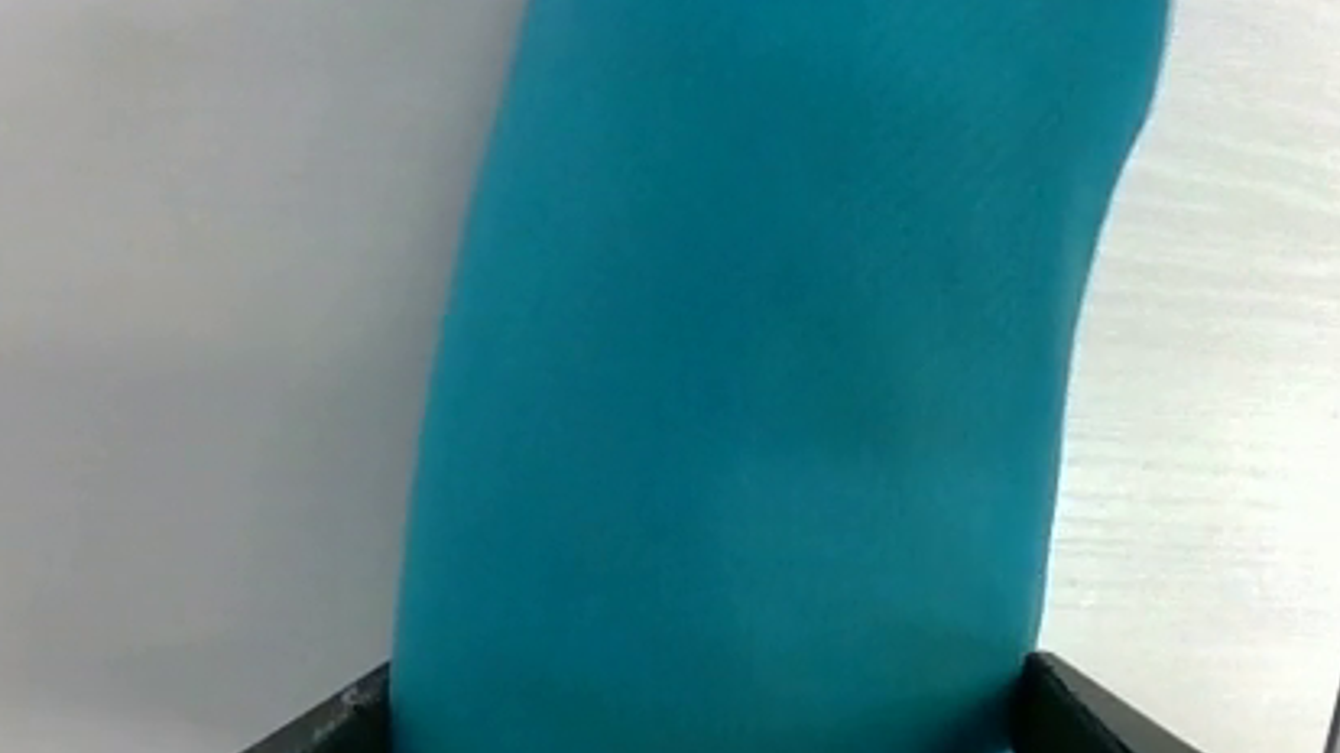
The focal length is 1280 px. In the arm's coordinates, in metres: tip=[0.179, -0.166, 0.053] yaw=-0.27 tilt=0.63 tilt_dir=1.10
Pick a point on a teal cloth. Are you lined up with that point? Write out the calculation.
Teal cloth: at (838, 69)
Going straight down, the gripper lands at: (707, 686)
Offset right in the image ≈ 0.015 m
Offset up in the image ≈ 0.070 m
Image right, in the arm's axes = (cos(yaw), sin(yaw)) = (cos(-0.27), sin(-0.27)) = (0.964, -0.267)
Image up, in the arm's axes = (-sin(yaw), cos(yaw)) = (0.267, 0.964)
Move = offset right · image right + offset up · image up = 0.015 · (0.964, -0.267) + 0.070 · (0.267, 0.964) = (0.033, 0.063) m
Target = tip + move = (0.179, -0.166) + (0.033, 0.063) = (0.212, -0.103) m
Length of the move = √(0.033² + 0.063²) = 0.071 m
Lined up (within 0.02 m)? 0.071 ≥ 0.02, so no
